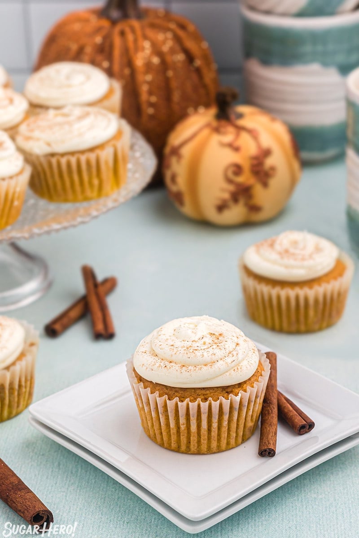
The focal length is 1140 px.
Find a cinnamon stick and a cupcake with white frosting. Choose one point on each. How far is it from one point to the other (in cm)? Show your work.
Cinnamon stick: at (269, 412), depth ≈ 58.0 cm
Cupcake with white frosting: at (199, 384), depth ≈ 55.6 cm
Difference in the image plane ≈ 4.0 cm
Depth difference = 58.0 - 55.6 = 2.4 cm
Distance = √(difference in the image plane² + depth difference²) = √(4.0² + 2.4²) = 4.7 cm
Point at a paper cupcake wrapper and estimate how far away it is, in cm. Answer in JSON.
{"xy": [200, 417], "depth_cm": 56.0}
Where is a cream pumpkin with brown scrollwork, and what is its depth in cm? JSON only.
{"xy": [231, 164], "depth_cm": 81.9}
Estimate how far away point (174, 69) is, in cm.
89.7
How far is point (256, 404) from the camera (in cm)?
57.4
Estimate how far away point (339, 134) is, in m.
0.95
